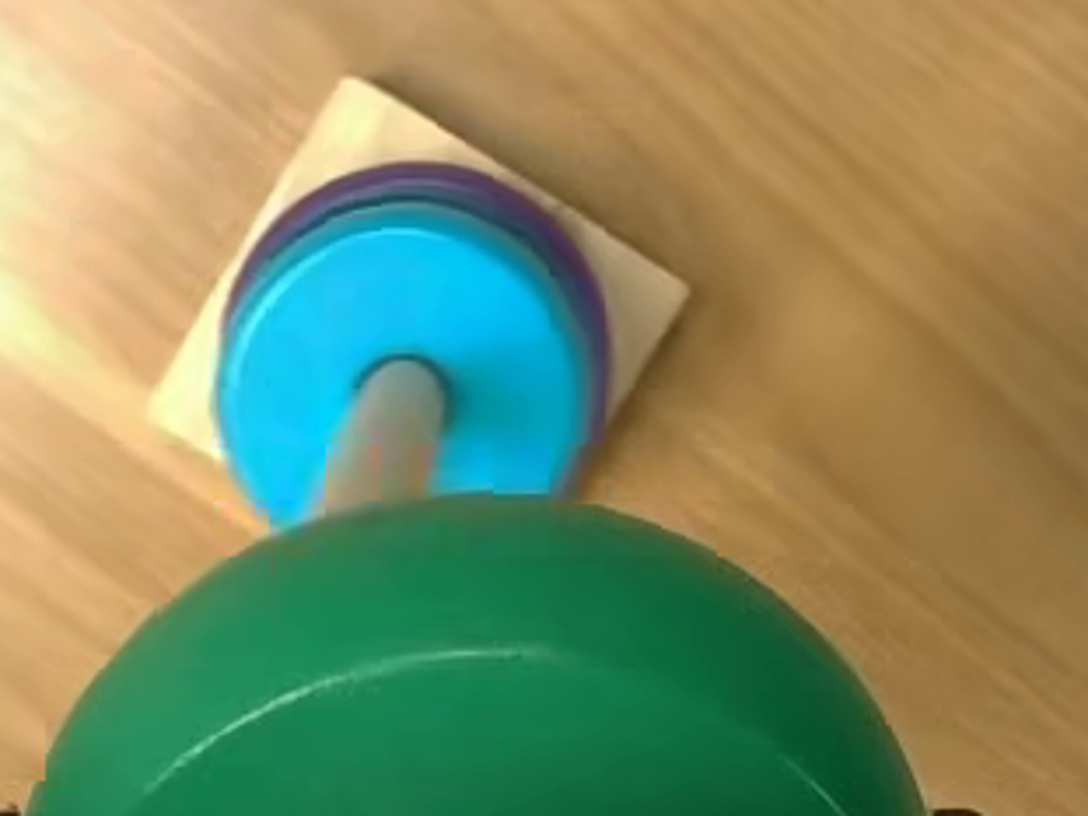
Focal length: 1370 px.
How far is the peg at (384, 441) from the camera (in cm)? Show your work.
Actual span ~ 1.3 cm
Opposite edges: (346, 435), (439, 450)
Apparent span = sqrt((439 - 346)**2 + (450 - 435)**2) = 94 px
Depth = focal length * actual span / apparent span = 1370 * 1.3 / 94 = 18.9 cm
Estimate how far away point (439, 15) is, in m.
0.292
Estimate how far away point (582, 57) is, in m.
0.294
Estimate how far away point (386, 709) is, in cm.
7.3
